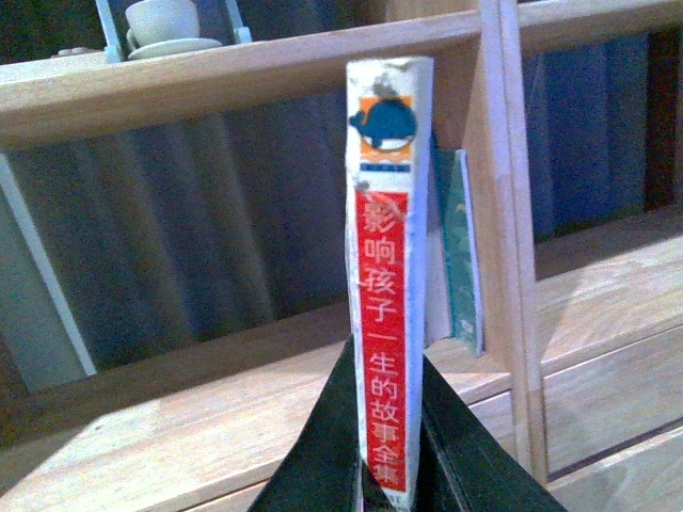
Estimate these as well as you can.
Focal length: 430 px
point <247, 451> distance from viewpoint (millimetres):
399
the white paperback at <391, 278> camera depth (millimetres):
59
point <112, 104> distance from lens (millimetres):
321
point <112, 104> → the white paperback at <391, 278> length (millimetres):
341
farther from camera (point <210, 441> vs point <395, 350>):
point <210, 441>
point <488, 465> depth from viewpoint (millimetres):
62
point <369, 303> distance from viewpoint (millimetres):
60
